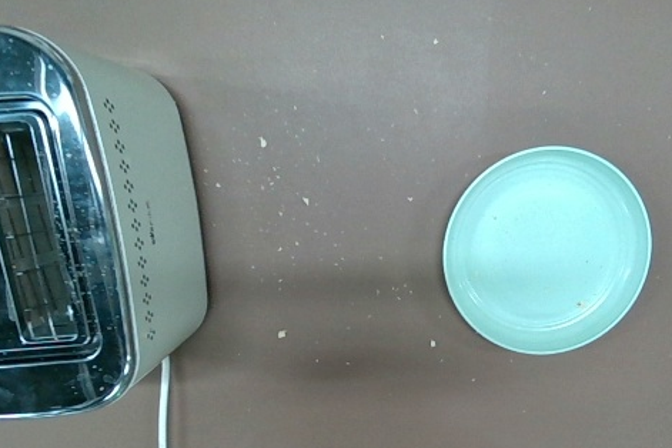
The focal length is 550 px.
Operator: Is the blue plate at (550, 237) narrow enough to grasp if the fingers open to 10 centimeters?
1) Yes
2) No
Robot: 2
Operator: Relative to the camera, is the toaster closer or farther than the blue plate at (550, 237)?
1) closer
2) farther
Robot: 1
Operator: The toaster is fixed in place; which horizontal direction should the blue plate at (550, 237) be shifted to reach it?
1) left
2) right
Robot: 1
